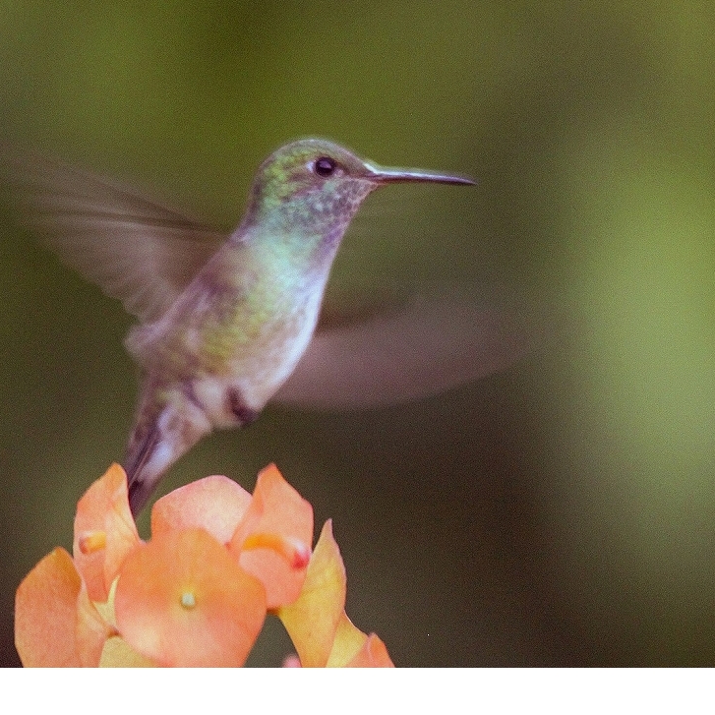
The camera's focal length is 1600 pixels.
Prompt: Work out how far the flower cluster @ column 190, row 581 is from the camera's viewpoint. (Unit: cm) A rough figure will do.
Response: 28

